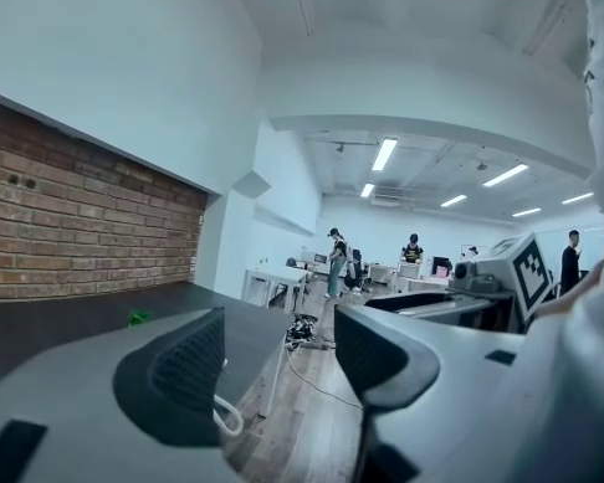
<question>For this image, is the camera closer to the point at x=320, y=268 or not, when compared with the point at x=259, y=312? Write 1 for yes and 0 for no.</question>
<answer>0</answer>
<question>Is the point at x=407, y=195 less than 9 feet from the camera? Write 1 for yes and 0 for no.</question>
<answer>0</answer>
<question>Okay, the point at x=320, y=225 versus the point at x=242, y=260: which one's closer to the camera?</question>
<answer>the point at x=242, y=260</answer>
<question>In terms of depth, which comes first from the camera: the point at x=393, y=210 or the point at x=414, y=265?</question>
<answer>the point at x=414, y=265</answer>
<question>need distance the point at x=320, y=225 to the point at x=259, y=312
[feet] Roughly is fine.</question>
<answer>approximately 16 feet</answer>
